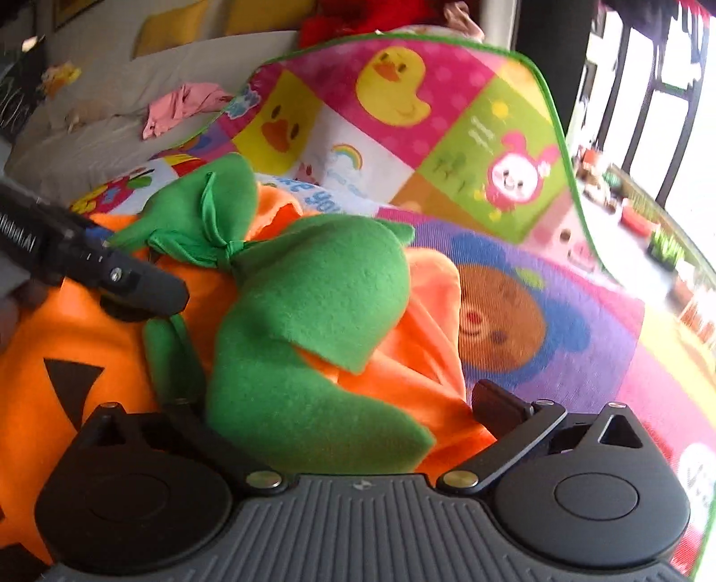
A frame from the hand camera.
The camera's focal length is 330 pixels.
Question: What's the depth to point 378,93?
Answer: roughly 41.1 cm

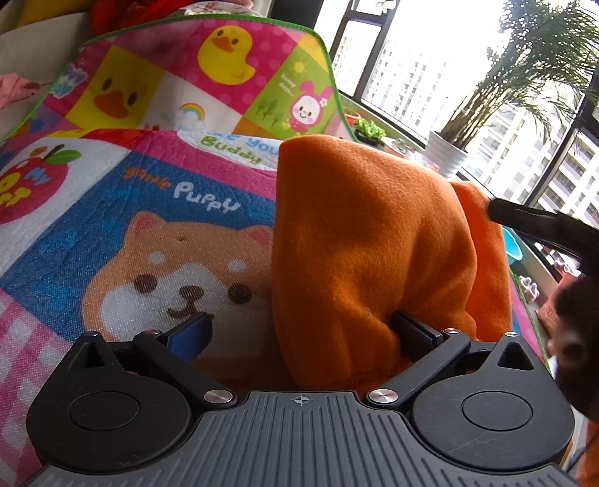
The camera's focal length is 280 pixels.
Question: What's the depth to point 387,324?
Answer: roughly 13.0 cm

